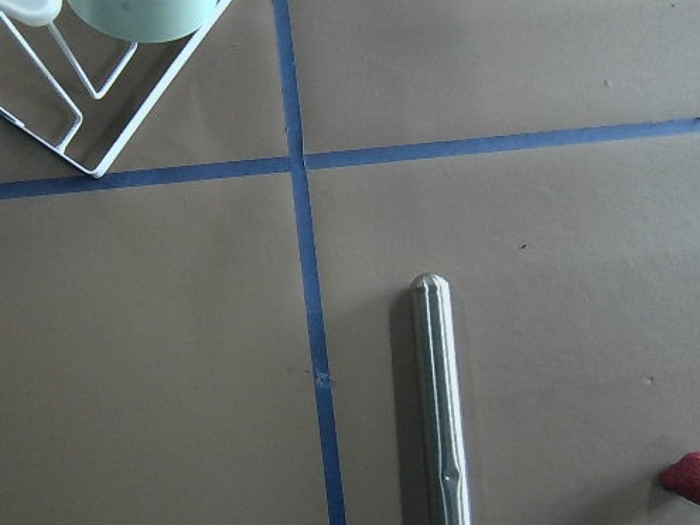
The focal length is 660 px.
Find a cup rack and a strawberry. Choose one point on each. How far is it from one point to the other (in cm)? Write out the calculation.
Cup rack: at (75, 112), depth ≈ 38.3 cm
Strawberry: at (697, 477), depth ≈ 38.5 cm
Difference in the image plane ≈ 42.2 cm
Depth difference = 38.5 − 38.3 = 0.2 cm
Straight-line distance = √(difference in the image plane² + depth difference²) = √(42.2² + 0.2²) = 42.2 cm
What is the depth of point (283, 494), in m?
0.392
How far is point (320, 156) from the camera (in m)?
0.409
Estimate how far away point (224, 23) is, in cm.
41.1
